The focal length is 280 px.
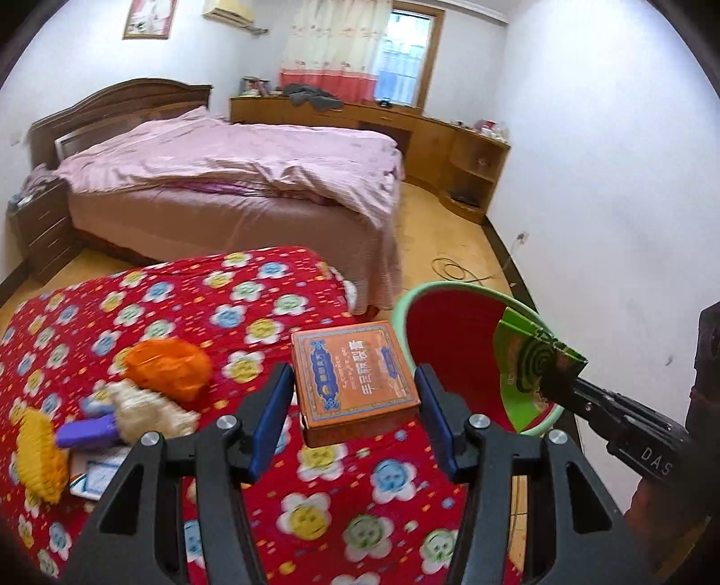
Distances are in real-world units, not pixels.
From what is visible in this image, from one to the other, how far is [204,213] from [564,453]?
3.441 feet

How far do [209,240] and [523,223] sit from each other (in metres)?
1.789

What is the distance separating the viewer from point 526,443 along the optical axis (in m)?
0.067

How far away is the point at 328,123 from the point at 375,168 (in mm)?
2162

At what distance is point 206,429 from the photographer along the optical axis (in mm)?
69

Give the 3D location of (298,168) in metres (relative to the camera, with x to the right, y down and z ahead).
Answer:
(-0.184, -0.407, 0.793)

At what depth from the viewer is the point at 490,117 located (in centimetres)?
230.8

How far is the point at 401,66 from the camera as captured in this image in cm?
253.1

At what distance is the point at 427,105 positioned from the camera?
268.7 centimetres

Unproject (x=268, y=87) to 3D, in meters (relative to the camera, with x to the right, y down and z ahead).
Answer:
(-1.148, -2.734, 2.700)

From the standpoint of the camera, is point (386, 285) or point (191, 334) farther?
point (386, 285)

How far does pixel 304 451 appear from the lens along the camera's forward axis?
0.629 feet

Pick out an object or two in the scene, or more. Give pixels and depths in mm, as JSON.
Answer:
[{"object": "orange box", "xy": [353, 375], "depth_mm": 108}, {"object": "table", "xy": [322, 300], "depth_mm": 335}, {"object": "bed", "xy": [234, 179], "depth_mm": 845}, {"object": "red flowered tablecloth", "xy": [216, 310], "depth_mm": 292}, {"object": "orange bag", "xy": [168, 367], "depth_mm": 172}]

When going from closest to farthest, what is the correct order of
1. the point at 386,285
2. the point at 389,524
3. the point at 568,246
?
the point at 389,524, the point at 386,285, the point at 568,246

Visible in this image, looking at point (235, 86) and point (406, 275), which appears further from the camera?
point (235, 86)

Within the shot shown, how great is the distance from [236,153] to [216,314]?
1.134 m

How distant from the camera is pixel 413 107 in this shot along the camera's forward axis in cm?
276.9

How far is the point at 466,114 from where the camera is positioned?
2.545 meters
